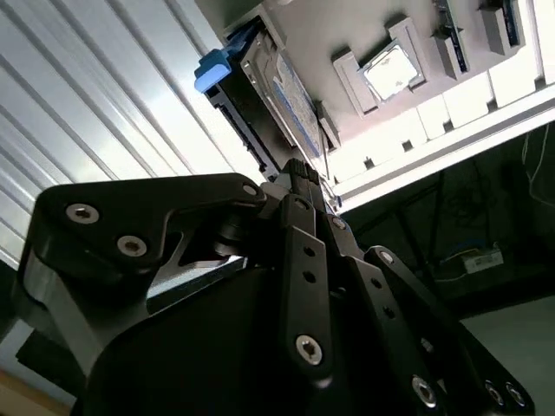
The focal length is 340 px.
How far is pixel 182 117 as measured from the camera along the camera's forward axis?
0.323 meters

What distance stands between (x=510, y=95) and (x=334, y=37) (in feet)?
0.551

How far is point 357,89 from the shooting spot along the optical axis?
0.939 ft

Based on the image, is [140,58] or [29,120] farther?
[29,120]

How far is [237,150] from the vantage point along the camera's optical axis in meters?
0.341

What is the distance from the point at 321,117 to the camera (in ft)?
0.904

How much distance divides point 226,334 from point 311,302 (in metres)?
0.020

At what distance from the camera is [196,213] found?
9.6 centimetres

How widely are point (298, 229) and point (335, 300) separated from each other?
0.91 inches

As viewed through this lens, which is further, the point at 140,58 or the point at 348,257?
the point at 140,58

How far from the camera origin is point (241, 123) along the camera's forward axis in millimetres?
164

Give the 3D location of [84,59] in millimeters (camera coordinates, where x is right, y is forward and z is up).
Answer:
(-167, 295, 128)

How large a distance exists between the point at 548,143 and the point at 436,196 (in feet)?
1.335

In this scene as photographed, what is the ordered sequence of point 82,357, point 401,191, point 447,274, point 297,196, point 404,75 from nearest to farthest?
point 82,357, point 297,196, point 404,75, point 401,191, point 447,274

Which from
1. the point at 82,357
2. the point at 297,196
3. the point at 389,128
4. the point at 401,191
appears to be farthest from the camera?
the point at 401,191

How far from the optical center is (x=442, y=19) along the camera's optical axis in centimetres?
25.3

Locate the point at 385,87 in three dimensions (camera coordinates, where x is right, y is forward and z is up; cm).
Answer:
(9.0, 28.1, 9.8)

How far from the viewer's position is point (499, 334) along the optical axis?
161.4 centimetres

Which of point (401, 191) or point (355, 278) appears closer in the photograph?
point (355, 278)

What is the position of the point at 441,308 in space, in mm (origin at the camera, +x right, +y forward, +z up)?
(51, 105, -31)

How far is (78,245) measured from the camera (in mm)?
66

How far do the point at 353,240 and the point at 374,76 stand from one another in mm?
200

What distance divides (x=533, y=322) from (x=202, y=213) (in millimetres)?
1990
